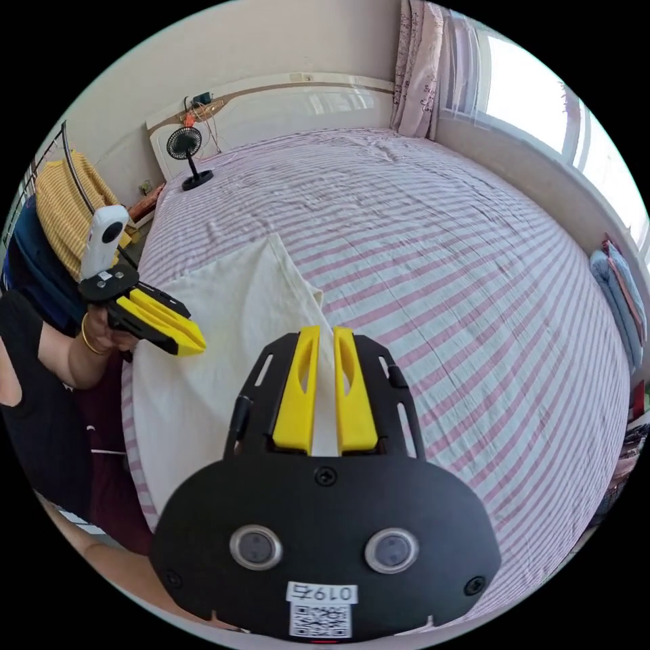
range to the surface at column 195, row 189 = 68.1 centimetres
the surface at column 391, row 227 farther than the surface at column 457, row 362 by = 16.0 centimetres
the surface at column 257, row 209/the t-shirt @ column 229, row 318 closer to camera = the t-shirt @ column 229, row 318
distance the surface at column 195, row 189 to the t-shirt @ column 229, row 318 = 96.9 centimetres
farther of the surface at column 475, row 453 and the surface at column 260, row 288 = the surface at column 260, row 288
the surface at column 242, row 337 z-depth = 26.2 centimetres
real distance the surface at column 475, row 453 to the surface at column 257, row 209 = 73.2 centimetres
